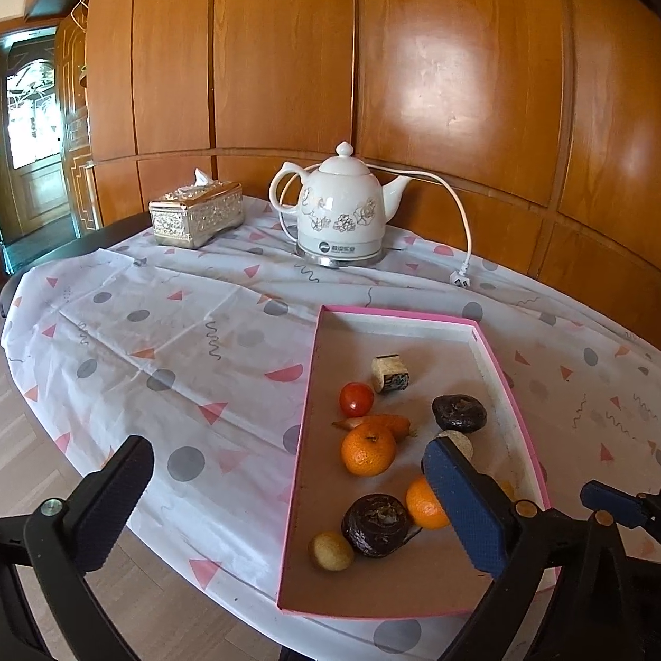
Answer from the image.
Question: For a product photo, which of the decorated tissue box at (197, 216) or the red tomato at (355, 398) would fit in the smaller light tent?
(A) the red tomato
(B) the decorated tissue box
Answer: A

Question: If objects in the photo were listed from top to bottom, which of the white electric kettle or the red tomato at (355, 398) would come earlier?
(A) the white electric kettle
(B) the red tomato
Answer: A

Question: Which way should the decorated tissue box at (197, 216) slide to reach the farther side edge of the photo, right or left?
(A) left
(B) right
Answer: B

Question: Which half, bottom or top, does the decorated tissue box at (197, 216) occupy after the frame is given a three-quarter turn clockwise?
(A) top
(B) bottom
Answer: B

